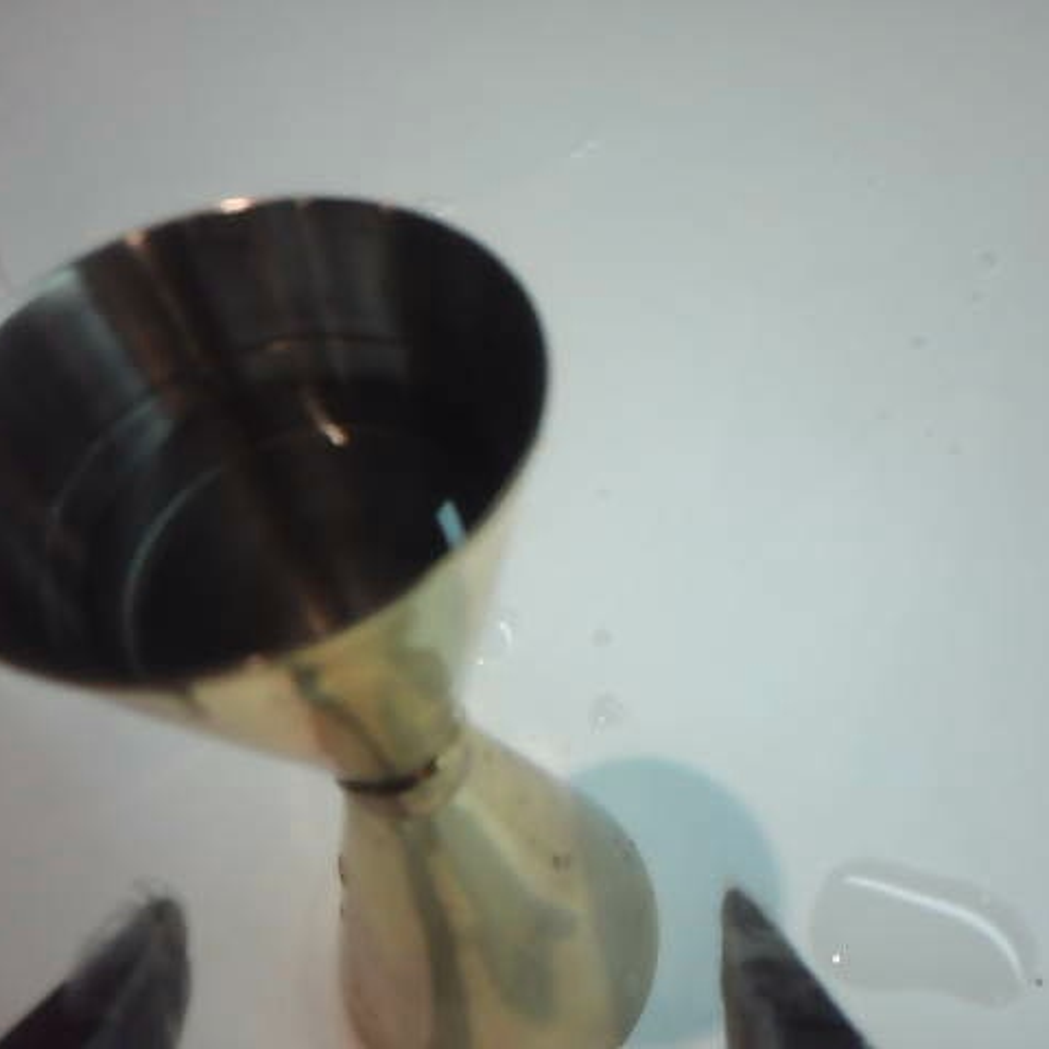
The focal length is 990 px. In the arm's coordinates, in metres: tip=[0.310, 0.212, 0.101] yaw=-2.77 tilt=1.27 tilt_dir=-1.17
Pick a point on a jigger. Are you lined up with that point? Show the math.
Jigger: at (276, 593)
Where the gripper would land if it went straight down: (455, 908)
Gap right in the picture ≈ -0.013 m
Gap up in the picture ≈ 0.018 m
Picture right, in the arm's axes = (cos(yaw), sin(yaw)) = (cos(-2.77), sin(-2.77)) = (-0.932, -0.363)
Picture up, in the arm's axes = (-sin(yaw), cos(yaw)) = (0.363, -0.932)
Move = gap right × picture right + gap up × picture up = -0.013 × (-0.932, -0.363) + 0.018 × (0.363, -0.932) = (0.019, -0.012) m
Goal = tip + move = (0.310, 0.212) + (0.019, -0.012) = (0.329, 0.200) m
Length of the move = √(0.019² + (-0.012)²) = 0.022 m
Lined up (within 0.02 m)? 0.022 ≥ 0.02, so no
